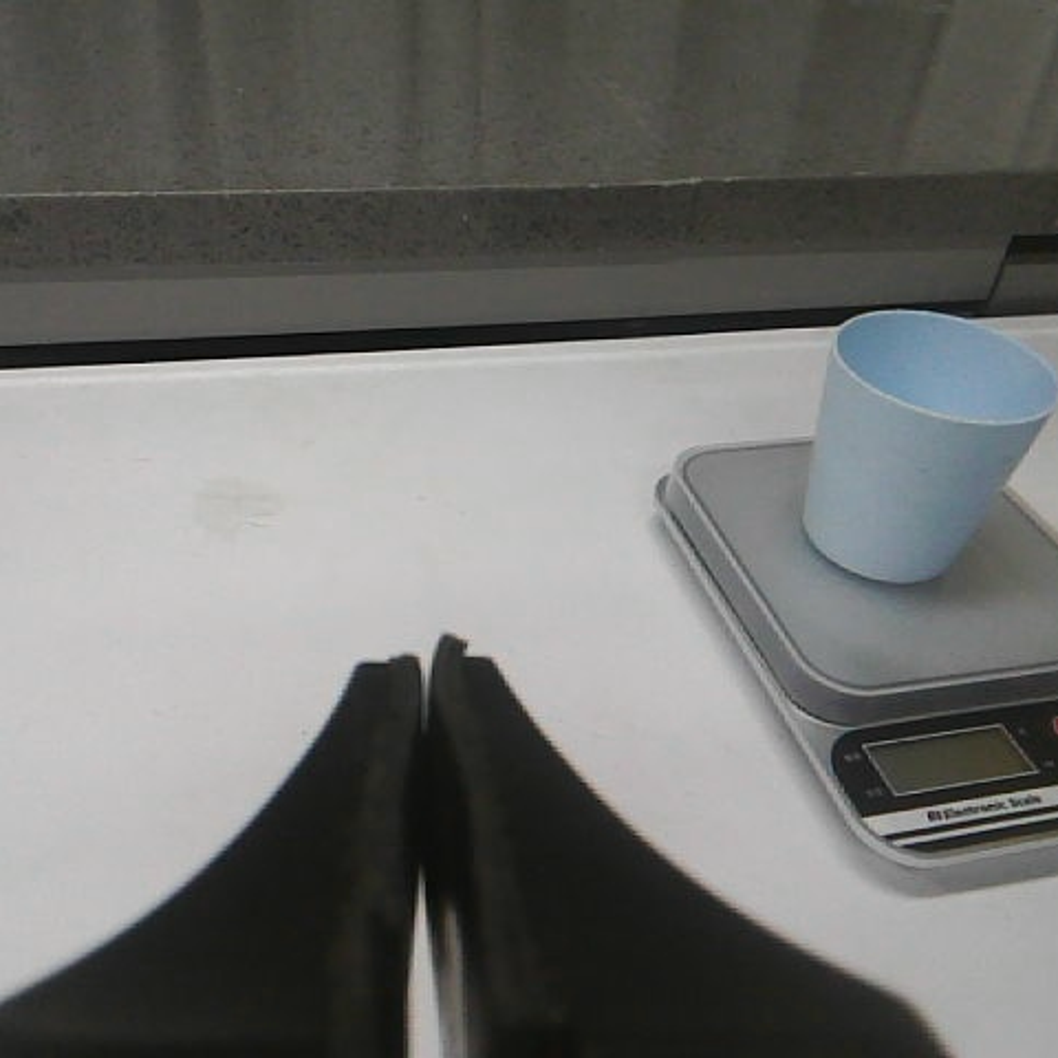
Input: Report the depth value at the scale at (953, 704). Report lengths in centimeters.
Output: 38.2 cm
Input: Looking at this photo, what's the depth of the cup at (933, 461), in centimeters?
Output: 36.8 cm
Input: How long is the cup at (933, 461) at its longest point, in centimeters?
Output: 10.1 cm
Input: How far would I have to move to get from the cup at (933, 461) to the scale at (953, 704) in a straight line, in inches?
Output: 3.4 in
